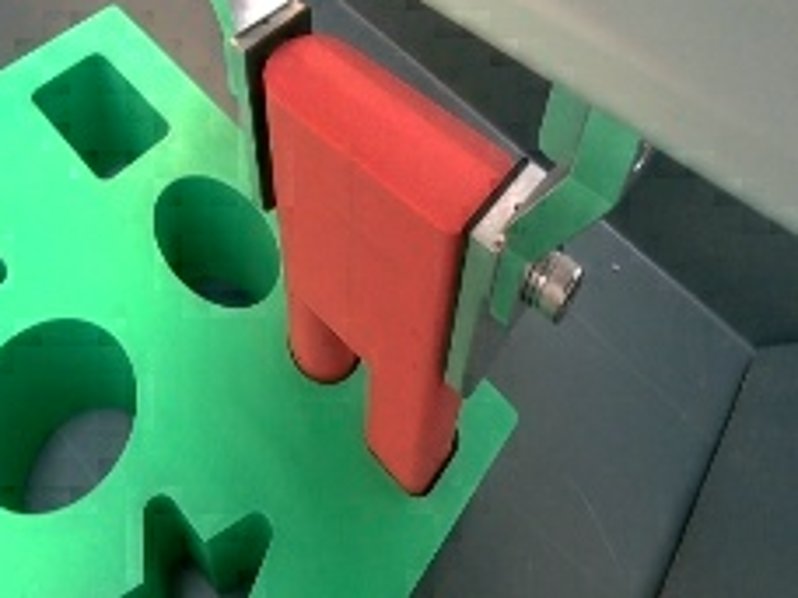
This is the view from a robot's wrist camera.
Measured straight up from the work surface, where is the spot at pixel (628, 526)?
0.00 m
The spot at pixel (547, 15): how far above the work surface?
0.17 m
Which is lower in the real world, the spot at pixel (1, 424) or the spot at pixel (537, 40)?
the spot at pixel (1, 424)
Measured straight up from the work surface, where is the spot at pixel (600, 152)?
0.16 m
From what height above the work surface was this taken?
0.22 m
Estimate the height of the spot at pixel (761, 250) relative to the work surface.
0.04 m
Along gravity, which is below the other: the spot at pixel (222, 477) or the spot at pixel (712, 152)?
the spot at pixel (222, 477)
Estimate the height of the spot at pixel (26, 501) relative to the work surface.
0.00 m
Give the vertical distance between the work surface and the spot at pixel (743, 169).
0.17 m
